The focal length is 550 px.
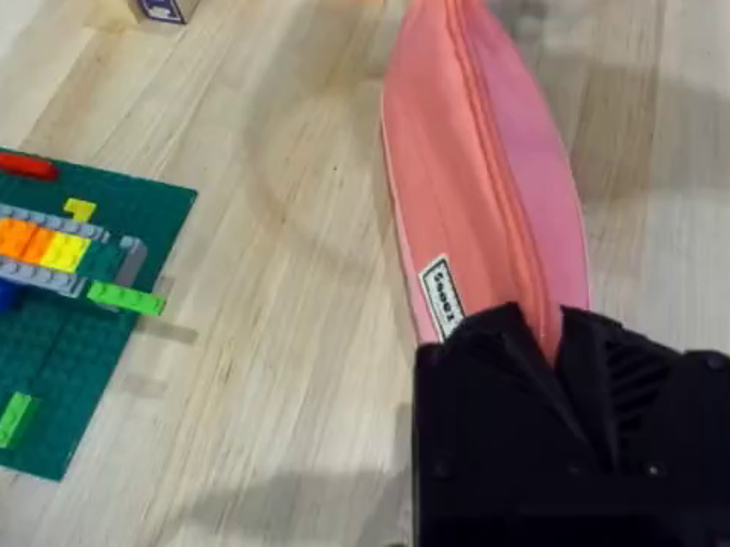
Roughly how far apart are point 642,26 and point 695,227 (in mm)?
153

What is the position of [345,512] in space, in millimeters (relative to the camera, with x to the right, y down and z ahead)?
(-8, 107, 247)

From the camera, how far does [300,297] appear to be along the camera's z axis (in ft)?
0.959

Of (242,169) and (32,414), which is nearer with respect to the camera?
(32,414)

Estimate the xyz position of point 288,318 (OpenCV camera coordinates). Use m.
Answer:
(-0.039, 0.023, 0.288)

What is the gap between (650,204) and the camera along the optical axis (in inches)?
11.86

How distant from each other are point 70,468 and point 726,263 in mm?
342

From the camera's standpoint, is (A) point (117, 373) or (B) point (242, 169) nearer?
(A) point (117, 373)

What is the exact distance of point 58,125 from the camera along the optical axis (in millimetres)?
351

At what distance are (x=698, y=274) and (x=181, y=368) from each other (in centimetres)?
27.1

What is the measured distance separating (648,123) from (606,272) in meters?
0.107

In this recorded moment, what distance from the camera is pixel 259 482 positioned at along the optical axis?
0.837 feet

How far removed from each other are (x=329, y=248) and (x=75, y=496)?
16.6 centimetres

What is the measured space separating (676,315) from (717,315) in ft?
0.069

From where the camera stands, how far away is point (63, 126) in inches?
13.81

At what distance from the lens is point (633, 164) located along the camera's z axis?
12.33 inches

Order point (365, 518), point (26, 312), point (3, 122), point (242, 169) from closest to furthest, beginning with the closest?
point (365, 518) → point (26, 312) → point (242, 169) → point (3, 122)

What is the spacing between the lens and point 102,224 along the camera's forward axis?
1.036 feet

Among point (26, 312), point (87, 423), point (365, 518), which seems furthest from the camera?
point (26, 312)

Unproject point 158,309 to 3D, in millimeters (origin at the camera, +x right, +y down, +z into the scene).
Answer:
(-85, 15, 235)

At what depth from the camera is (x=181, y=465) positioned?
0.856 feet

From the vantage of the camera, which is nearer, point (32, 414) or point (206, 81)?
point (32, 414)

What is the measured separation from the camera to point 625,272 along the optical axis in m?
0.285
